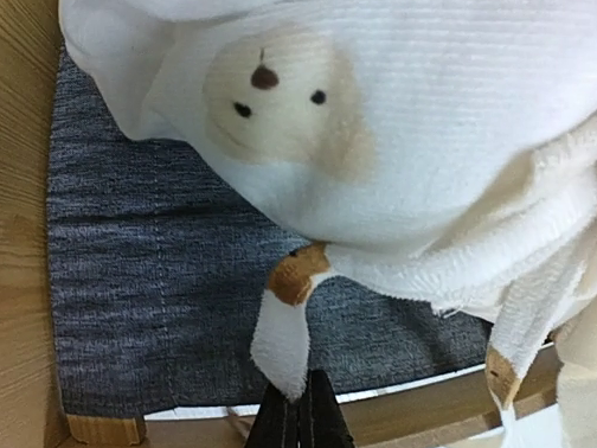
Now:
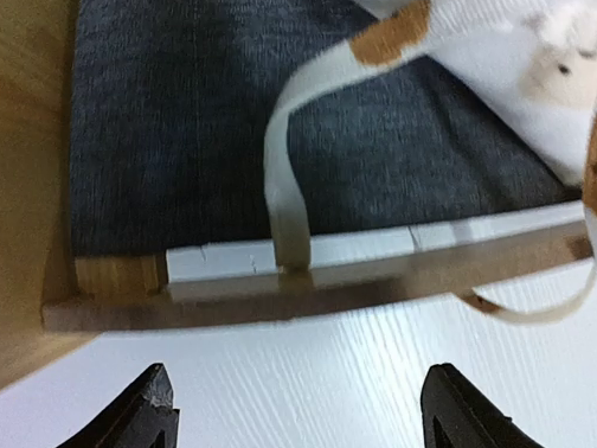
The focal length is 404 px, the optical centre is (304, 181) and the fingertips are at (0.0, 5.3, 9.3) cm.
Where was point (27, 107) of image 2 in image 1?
[14, 298]
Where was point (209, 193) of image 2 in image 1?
[176, 371]
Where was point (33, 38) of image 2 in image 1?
[10, 231]
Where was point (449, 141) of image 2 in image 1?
[390, 315]
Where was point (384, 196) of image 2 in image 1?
[326, 370]
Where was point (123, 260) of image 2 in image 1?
[108, 420]
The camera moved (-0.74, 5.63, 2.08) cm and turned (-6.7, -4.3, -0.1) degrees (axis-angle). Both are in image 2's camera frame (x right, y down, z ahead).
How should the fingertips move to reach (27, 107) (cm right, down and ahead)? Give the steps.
Same point in image 1: (14, 298)
Lens distortion: too large to triangulate
Depth ~ 11.6 cm
Right of the camera ~ -9.6 cm
Down from the camera ~ -2.6 cm
Offset = (right, down, depth) - fingertips = (-9.6, -2.6, 11.6) - (0.0, 5.3, 9.3) = (-9.6, -7.9, 2.3) cm
Would the fingertips close on that exact spot? no
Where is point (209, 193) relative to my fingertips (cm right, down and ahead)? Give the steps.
Same point in image 1: (176, 371)
Lens distortion: too large to triangulate
Depth ~ 14.4 cm
Right of the camera = (x - centre x) * depth / focal length = (209 - 304) * 14.4 / 404 = -3.4 cm
Down from the camera = (y - centre y) * depth / focal length = (193 - 181) * 14.4 / 404 = 0.4 cm
Offset = (right, down, depth) - fingertips = (-3.4, 0.4, 14.4) - (0.0, 5.3, 9.3) = (-3.4, -4.9, 5.1) cm
Would the fingertips close on that exact spot? no
